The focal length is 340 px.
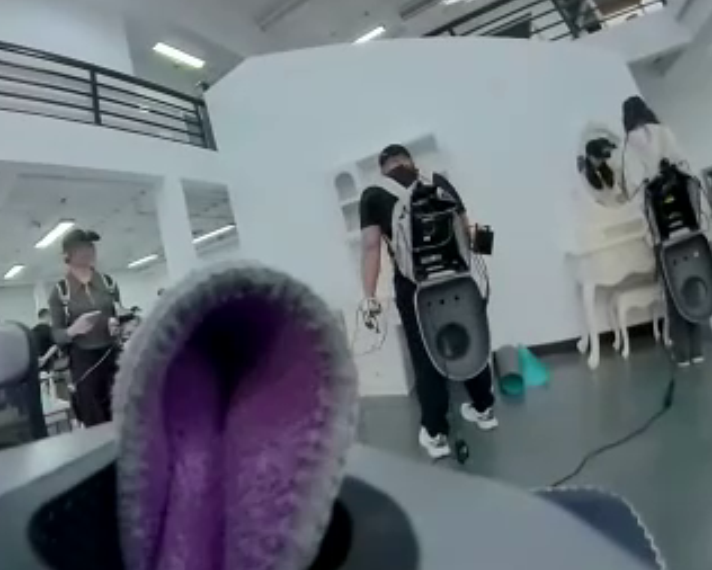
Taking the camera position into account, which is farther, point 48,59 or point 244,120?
point 244,120

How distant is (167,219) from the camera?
2763 millimetres

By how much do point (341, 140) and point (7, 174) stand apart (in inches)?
111.38

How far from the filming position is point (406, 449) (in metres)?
1.810

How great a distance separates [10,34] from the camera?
144.7cm

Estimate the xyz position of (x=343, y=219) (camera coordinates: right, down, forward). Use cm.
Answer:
(-8.8, -54.1, 289.8)

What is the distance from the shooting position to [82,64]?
2050mm

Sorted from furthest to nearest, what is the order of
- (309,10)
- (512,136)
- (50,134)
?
(309,10) → (512,136) → (50,134)

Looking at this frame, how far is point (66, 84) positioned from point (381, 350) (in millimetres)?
3553

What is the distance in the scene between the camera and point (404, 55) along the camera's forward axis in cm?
264.4

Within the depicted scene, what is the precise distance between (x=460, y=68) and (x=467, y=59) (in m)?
0.093

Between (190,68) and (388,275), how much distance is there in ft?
16.915

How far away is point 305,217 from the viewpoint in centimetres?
308.7

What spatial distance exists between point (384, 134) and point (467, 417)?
6.979 feet

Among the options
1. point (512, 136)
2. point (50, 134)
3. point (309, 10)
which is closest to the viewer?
point (50, 134)

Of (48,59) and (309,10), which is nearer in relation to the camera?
(48,59)

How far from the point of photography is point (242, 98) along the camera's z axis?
125.33 inches

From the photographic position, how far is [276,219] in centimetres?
319.8

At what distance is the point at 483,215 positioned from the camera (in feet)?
8.641

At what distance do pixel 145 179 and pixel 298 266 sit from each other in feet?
5.472

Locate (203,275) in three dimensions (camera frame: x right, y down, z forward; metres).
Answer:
(-0.045, -0.002, 0.096)

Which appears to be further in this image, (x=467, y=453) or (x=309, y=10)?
(x=309, y=10)

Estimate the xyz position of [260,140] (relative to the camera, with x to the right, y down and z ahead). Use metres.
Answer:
(-0.879, -1.456, 3.162)
